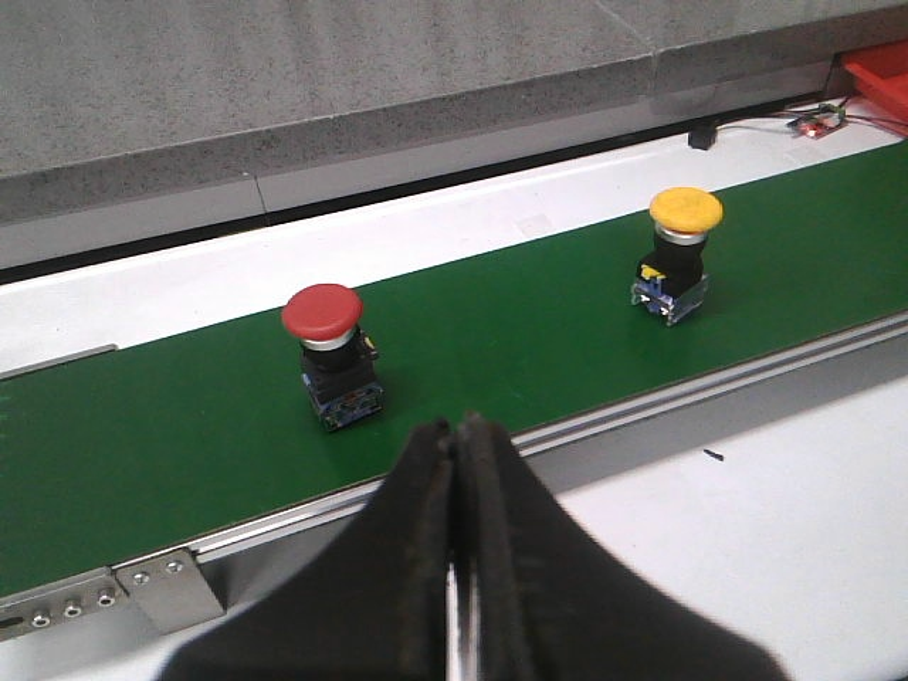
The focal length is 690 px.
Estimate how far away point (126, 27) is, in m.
0.745
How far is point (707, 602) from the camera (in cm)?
36.1
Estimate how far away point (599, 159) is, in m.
0.677
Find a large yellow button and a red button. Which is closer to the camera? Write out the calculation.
Large yellow button: at (683, 209), depth ≈ 37.7 cm
Red button: at (322, 311), depth ≈ 33.5 cm
Depths: 33.5 < 37.7
Closer to the camera: red button
